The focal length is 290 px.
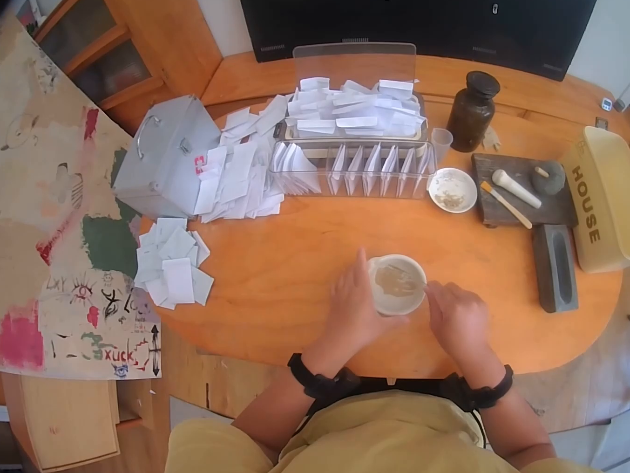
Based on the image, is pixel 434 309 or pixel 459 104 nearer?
pixel 434 309

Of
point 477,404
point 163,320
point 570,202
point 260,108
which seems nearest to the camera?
point 477,404

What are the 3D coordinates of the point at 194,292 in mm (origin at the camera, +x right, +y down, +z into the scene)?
(-243, 106, 529)

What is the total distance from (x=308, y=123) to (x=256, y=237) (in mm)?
231

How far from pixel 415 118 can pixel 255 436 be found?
0.552 m

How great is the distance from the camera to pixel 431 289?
355 mm

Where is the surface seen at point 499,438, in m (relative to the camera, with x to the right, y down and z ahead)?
(0.242, 0.286, 0.263)

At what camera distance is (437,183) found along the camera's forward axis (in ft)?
1.654

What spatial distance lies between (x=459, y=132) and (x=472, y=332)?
1.292ft

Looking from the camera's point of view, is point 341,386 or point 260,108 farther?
point 260,108

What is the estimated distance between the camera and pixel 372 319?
1.227 feet

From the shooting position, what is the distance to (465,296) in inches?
12.53

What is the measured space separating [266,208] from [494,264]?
1.433 feet

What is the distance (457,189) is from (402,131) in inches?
6.06

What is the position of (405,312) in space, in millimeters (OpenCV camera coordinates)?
(138, 119, 419)

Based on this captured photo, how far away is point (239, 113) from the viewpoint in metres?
0.663

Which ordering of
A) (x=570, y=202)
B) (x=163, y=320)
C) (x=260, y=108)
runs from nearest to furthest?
(x=570, y=202)
(x=163, y=320)
(x=260, y=108)

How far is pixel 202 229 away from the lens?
579 mm

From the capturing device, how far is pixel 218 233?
570 mm

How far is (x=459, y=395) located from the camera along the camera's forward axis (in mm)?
333

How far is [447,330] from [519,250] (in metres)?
0.264

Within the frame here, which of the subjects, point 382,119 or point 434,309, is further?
point 382,119

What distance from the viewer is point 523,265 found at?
16.66 inches
